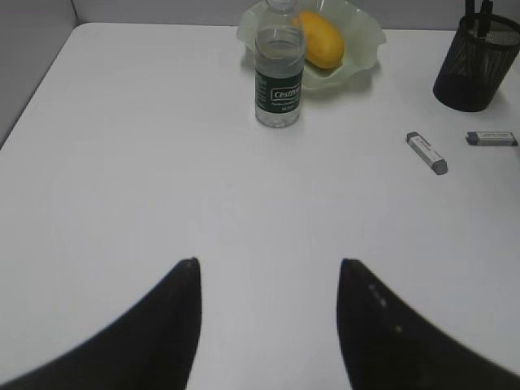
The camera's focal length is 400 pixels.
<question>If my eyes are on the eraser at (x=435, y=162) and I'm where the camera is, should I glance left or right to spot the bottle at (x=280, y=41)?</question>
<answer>left</answer>
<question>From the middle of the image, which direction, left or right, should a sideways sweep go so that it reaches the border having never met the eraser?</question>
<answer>left</answer>
